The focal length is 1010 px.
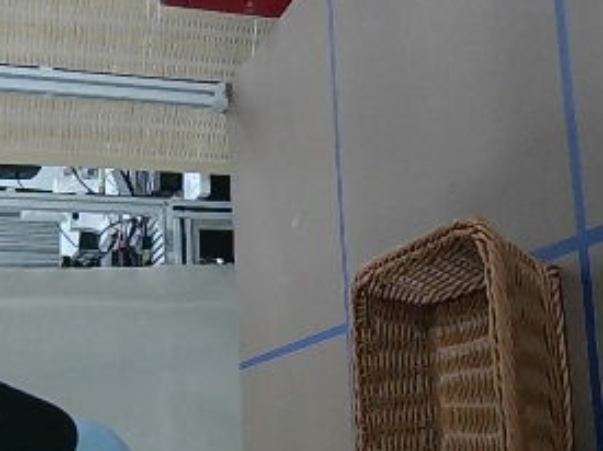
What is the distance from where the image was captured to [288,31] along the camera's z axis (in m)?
1.223

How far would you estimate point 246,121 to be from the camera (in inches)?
54.12

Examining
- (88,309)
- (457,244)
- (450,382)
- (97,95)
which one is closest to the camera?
(457,244)

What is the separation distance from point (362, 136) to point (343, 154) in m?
0.054

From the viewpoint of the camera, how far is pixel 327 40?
1095 millimetres

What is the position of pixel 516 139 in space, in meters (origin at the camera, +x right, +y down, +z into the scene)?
(0.154, -0.062, 0.730)

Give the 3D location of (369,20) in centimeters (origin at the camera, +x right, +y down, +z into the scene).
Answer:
(6.6, -19.7, 99.3)

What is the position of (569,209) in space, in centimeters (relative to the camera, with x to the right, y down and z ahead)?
(17.5, -1.1, 66.4)

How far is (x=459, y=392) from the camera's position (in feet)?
2.536

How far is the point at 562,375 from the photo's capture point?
649 millimetres

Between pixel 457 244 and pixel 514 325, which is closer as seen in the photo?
pixel 514 325

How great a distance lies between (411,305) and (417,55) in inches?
8.64

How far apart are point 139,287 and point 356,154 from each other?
1.030 meters

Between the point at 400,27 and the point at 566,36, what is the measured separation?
26.5cm

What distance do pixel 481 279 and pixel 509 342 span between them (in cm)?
11.9

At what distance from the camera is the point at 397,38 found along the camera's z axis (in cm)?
92.6

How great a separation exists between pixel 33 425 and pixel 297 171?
870 mm

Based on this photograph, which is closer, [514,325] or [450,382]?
[514,325]

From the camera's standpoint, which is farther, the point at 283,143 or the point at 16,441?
the point at 283,143

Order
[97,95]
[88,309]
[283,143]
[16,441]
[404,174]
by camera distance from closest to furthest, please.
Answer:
1. [16,441]
2. [404,174]
3. [283,143]
4. [97,95]
5. [88,309]

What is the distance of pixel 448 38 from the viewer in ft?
2.736

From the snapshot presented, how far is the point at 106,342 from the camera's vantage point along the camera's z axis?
6.242 ft

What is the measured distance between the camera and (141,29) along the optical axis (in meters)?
1.888
